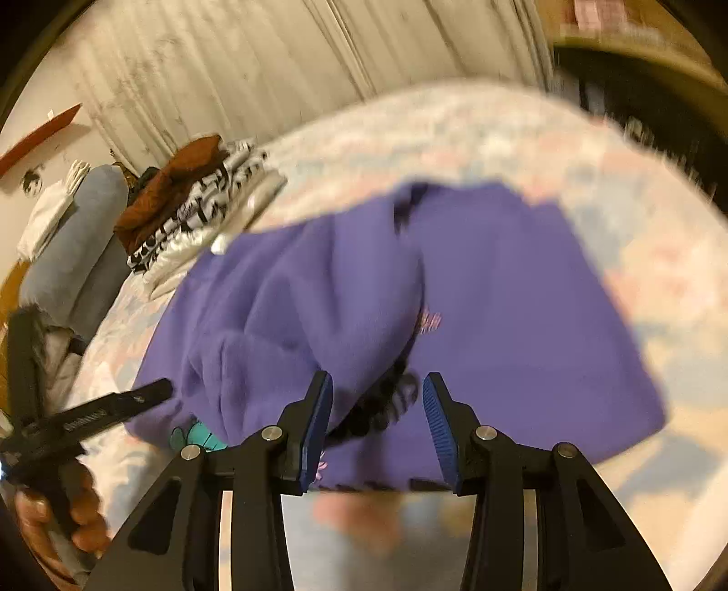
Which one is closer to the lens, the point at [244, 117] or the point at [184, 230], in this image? the point at [184, 230]
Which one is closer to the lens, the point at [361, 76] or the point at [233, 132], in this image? the point at [361, 76]
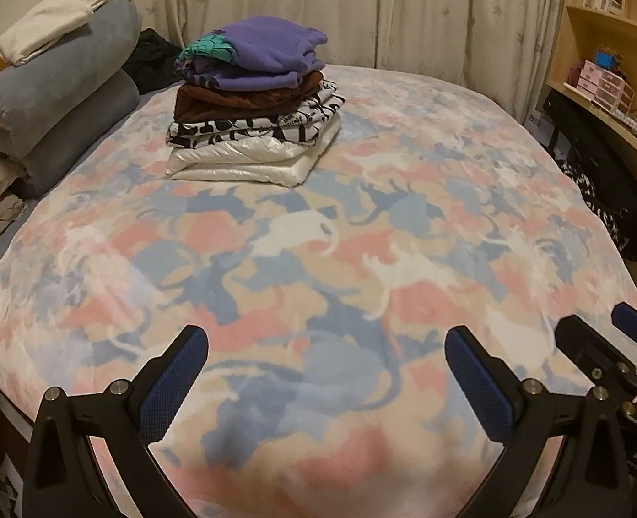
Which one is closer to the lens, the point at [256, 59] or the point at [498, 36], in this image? the point at [256, 59]
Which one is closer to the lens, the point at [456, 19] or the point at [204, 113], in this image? the point at [204, 113]
